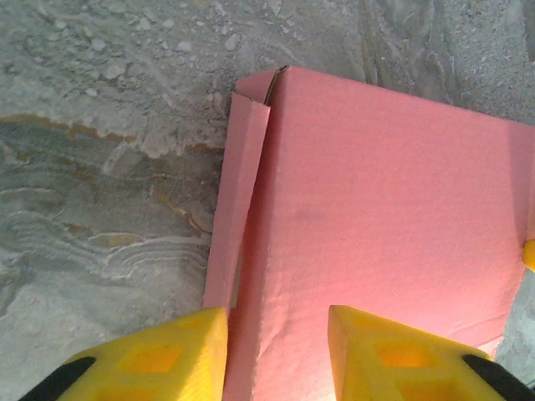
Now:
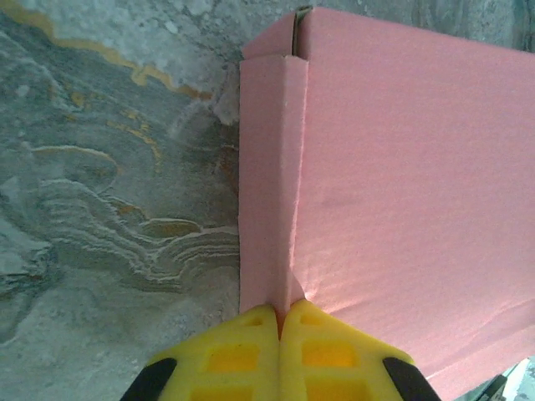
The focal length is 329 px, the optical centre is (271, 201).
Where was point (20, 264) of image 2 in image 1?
[2, 268]
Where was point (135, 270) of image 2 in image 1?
[91, 271]
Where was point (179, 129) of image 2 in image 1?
[111, 167]
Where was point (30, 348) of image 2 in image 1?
[19, 322]
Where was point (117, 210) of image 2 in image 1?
[69, 229]
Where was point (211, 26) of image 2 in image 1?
[127, 84]
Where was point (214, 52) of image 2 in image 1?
[133, 103]
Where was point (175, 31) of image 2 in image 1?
[95, 94]
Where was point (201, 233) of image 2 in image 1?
[145, 242]
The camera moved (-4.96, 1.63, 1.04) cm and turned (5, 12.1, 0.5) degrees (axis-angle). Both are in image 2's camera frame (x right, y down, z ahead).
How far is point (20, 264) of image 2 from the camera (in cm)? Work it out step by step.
Same point in image 1: (2, 268)
Lens distortion: small
Without the rotation = (2, 268) rotated by (-5, -12.1, -0.5) degrees = (-150, 322)
Disparity in x = -150 - 20 = -170 px
Pixels from centre = -150 - 271 = -421 px
Depth = (focal length · move right - pixels from centre · move ahead) / disparity = (329 · (-4.96) - (-421) · 1.04) / (-170) = (-1631.84 - (-437.84)) / (-170) = -1194 / (-170) = 7.0 cm
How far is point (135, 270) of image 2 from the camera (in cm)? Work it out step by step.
Same point in image 1: (91, 271)
Lens distortion: small
Without the rotation = (91, 271) rotated by (-5, -12.1, -0.5) degrees = (-19, 318)
Disparity in x = -19 - 135 = -154 px
Pixels from centre = -19 - 271 = -290 px
Depth = (focal length · move right - pixels from centre · move ahead) / disparity = (329 · (-4.96) - (-290) · 1.04) / (-154) = (-1631.84 - (-301.6)) / (-154) = -1330.24 / (-154) = 8.6 cm
